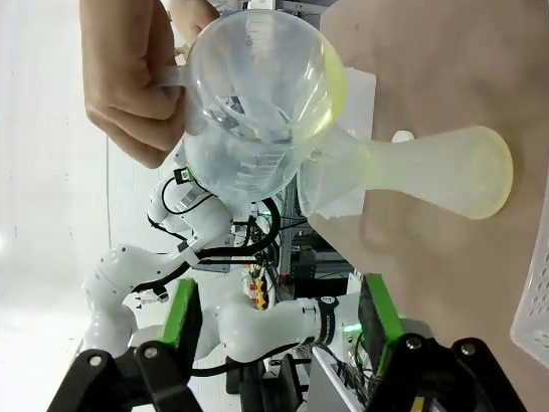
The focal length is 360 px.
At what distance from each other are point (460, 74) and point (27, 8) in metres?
4.133

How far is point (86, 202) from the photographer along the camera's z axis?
3567 mm

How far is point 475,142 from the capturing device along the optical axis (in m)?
0.337

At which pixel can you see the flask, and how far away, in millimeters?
[442, 168], 329 millimeters

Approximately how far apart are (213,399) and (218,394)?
6.7 centimetres

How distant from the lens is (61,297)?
3.559 m

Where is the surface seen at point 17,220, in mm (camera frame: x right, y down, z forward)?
(-2864, 179, 3367)

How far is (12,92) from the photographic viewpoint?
9.810ft

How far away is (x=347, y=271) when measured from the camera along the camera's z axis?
89.83 inches

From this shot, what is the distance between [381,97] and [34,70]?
376.9 centimetres

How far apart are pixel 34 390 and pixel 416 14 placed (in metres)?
3.579

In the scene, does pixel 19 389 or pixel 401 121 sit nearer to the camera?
pixel 401 121

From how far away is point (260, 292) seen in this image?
6.938ft

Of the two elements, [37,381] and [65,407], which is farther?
[37,381]

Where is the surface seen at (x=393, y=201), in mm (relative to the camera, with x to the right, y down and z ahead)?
(198, -7, 584)

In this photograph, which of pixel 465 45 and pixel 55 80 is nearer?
pixel 465 45

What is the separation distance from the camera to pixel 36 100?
10.177 feet

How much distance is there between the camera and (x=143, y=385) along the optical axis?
0.095 meters
